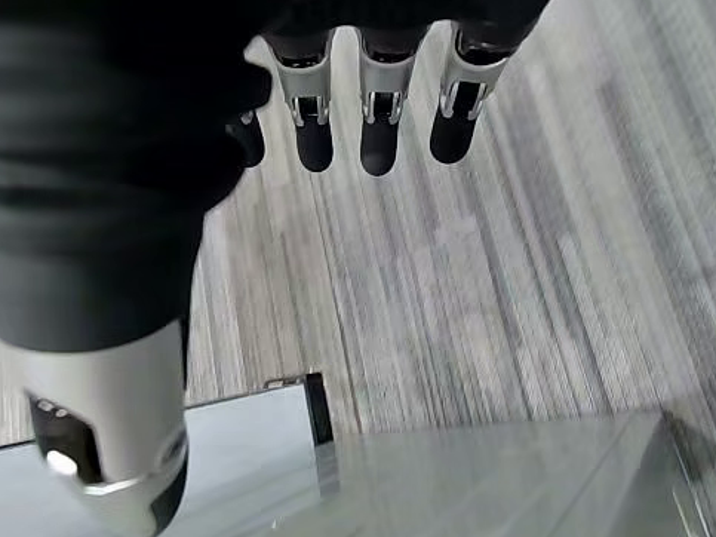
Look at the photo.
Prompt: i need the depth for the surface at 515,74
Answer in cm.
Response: 68.4 cm

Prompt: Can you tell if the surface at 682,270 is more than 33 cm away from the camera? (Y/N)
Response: Y

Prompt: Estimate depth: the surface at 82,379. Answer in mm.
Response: 66 mm

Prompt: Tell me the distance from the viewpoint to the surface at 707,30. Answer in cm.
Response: 57.6 cm

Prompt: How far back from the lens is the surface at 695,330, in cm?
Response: 55.6 cm

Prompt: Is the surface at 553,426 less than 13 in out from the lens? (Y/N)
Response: N

